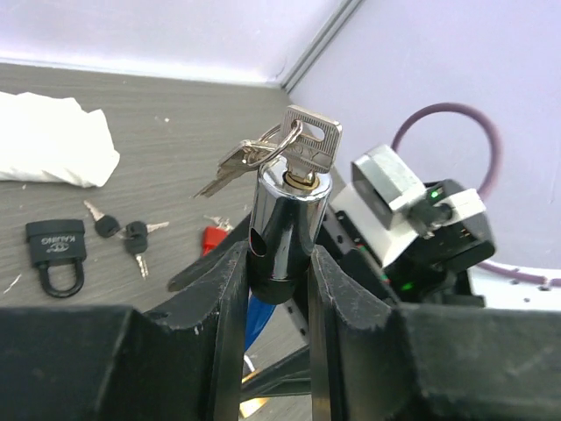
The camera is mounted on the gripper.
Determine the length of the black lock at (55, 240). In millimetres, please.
About 86mm.
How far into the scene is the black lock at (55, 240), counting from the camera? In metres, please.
The black lock at (55, 240) sits about 0.38m away.
